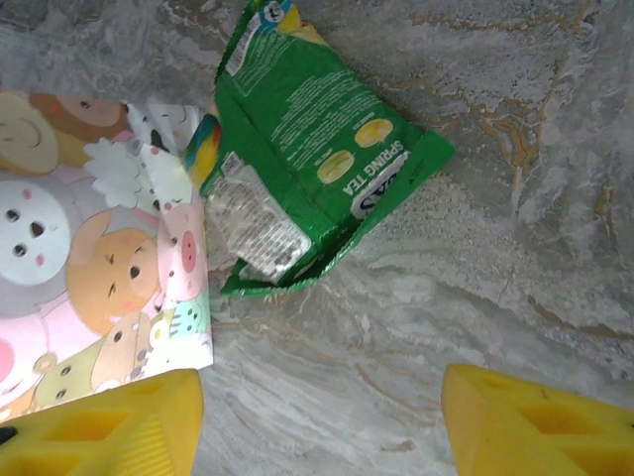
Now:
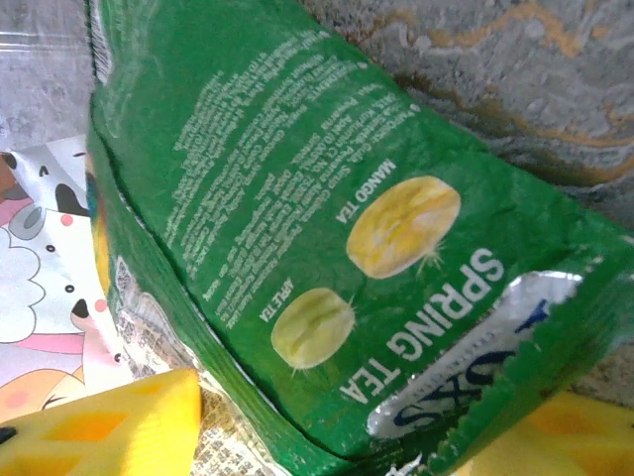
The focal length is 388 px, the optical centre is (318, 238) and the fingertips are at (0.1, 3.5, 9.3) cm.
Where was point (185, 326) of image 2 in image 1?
[270, 175]
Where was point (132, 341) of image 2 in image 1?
[224, 194]
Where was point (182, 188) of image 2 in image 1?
[286, 116]
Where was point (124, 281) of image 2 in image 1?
[231, 164]
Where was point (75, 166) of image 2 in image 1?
[163, 121]
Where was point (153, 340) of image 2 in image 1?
[242, 188]
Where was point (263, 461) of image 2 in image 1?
[294, 238]
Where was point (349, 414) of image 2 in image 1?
[344, 201]
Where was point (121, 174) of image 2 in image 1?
[246, 111]
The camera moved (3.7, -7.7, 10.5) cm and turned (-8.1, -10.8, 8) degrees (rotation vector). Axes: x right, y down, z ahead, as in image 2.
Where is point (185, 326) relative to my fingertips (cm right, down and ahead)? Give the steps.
Match in image 1: (270, 175)
Lens distortion: small
Corrected for the turn = (270, 175) rotated by (8.1, 10.8, -8) degrees = (331, 120)
Parallax in y = 120 - 326 = -206 px
Pixels from centre = 120 - 238 = -118 px
Depth = (focal length · move down - pixels from centre · move ahead) / parallax = (388 · (-7.7) - (-118) · 10.5) / (-206) = (-2987.6 - (-1239)) / (-206) = -1748.6 / (-206) = 8.5 cm
Right of the camera = (x - centre x) · depth / focal length = (185 - 318) · 8.5 / 388 = -2.9 cm
Down from the camera = (y - centre y) · depth / focal length = (326 - 238) · 8.5 / 388 = 1.9 cm
From the fingertips = (right, down, depth) - fingertips = (-2.9, 1.9, 8.5) - (0.1, 3.5, 9.3) = (-3.0, -1.6, -0.8) cm
Between the fingers? no
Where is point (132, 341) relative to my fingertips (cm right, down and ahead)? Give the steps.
Match in image 1: (224, 194)
Lens distortion: small
Corrected for the turn = (224, 194) rotated by (8.1, 10.8, -8) degrees = (289, 148)
Parallax in y = 148 - 341 = -193 px
Pixels from centre = 148 - 238 = -90 px
Depth = (focal length · move down - pixels from centre · move ahead) / parallax = (388 · (-7.7) - (-90) · 10.5) / (-193) = (-2987.6 - (-945)) / (-193) = -2042.6 / (-193) = 10.6 cm
Right of the camera = (x - centre x) · depth / focal length = (132 - 318) · 10.6 / 388 = -5.1 cm
Down from the camera = (y - centre y) · depth / focal length = (341 - 238) · 10.6 / 388 = 2.8 cm
From the fingertips = (right, down, depth) - fingertips = (-5.1, 2.8, 10.6) - (0.1, 3.5, 9.3) = (-5.2, -0.7, 1.3) cm
Between the fingers? no
